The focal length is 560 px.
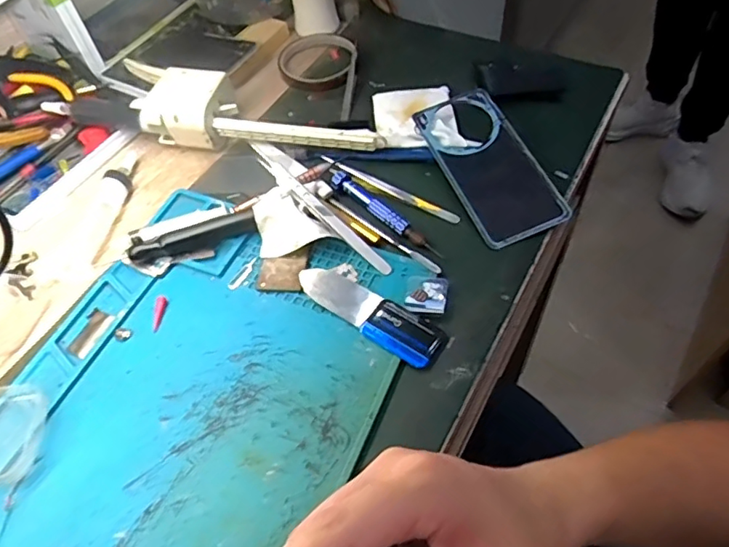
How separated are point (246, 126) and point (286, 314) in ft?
0.643

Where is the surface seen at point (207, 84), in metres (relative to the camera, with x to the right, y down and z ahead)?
(-0.145, -0.175, 0.520)

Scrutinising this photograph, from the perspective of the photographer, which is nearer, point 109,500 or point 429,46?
point 109,500

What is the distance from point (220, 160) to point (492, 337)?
29.9 centimetres

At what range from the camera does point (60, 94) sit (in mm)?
559

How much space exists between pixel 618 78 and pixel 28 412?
0.590 meters

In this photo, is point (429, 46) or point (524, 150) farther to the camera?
point (429, 46)

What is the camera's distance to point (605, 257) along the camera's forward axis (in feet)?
5.296

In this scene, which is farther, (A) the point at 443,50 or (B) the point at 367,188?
(A) the point at 443,50

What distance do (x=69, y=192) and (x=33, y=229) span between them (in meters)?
0.046

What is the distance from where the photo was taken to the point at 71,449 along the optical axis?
37.3 centimetres

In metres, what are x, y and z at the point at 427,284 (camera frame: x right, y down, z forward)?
(0.048, 0.008, 0.422)

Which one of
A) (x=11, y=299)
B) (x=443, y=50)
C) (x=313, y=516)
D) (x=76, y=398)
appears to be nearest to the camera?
(x=313, y=516)

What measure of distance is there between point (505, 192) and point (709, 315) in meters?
0.994

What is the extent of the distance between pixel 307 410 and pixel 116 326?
16.5 cm

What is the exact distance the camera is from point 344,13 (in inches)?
25.57

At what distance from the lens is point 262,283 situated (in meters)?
0.439

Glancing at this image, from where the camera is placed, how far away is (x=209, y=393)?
388mm

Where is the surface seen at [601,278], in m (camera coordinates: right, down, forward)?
(0.710, 0.016, 1.654)

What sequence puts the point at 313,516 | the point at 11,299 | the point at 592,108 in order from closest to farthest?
1. the point at 313,516
2. the point at 11,299
3. the point at 592,108

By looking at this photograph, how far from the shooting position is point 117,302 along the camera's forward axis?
43.9 centimetres

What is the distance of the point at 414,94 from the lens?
559 millimetres

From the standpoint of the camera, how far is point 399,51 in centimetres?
61.8
